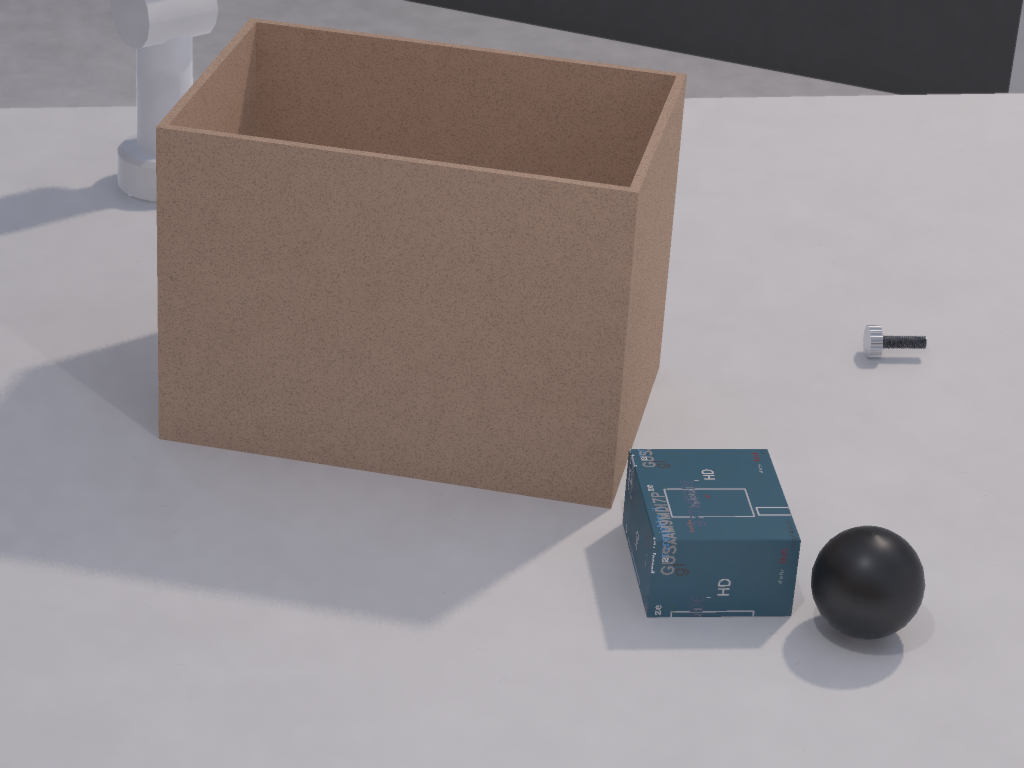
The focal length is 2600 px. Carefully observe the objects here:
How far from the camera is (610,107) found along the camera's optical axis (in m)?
1.74

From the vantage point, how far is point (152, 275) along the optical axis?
1.91 metres

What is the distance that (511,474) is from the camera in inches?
65.23

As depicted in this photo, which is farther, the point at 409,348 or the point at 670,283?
the point at 670,283

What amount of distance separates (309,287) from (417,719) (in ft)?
1.03

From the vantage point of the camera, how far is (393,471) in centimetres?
167.4

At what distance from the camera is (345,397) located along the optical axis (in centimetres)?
165.6

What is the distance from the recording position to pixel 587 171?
1.76m

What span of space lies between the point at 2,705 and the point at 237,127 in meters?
0.48

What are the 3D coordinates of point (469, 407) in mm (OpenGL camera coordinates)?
(-27, -15, -1640)

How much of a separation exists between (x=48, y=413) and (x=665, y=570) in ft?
1.47

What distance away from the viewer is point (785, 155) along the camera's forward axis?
2.17 metres

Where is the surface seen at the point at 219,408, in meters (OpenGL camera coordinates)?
(-0.189, -0.016, -1.679)

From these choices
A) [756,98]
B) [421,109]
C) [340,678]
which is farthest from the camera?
[756,98]

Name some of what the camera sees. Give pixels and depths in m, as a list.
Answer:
- box (710, 533): 1.530 m
- bolt (882, 342): 1.841 m

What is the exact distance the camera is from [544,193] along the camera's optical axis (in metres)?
1.56

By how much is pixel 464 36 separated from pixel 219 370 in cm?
275.5

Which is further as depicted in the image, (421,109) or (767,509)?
(421,109)
